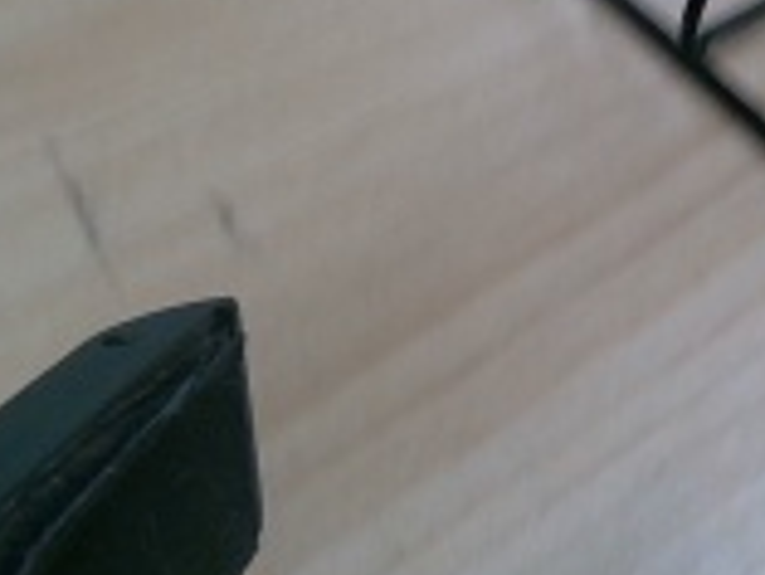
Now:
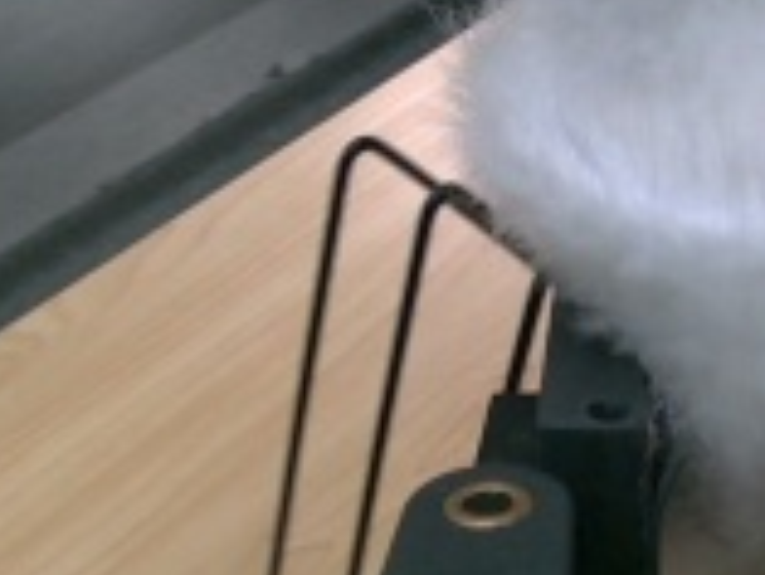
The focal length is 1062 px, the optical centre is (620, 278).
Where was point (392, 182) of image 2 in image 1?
out of view
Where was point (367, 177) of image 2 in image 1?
out of view
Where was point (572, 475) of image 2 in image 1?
on the gripper
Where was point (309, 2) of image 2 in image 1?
out of view
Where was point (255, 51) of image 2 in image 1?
out of view
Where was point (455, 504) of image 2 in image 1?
on the gripper
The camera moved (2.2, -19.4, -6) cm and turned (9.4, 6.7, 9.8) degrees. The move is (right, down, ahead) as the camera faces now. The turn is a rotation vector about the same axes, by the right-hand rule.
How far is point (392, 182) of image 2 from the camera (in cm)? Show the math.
In image 1: out of view, so can't triangulate
Depth by eye ~ 48.4 cm
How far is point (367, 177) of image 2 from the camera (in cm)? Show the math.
In image 1: out of view, so can't triangulate
Depth by eye ~ 48.9 cm
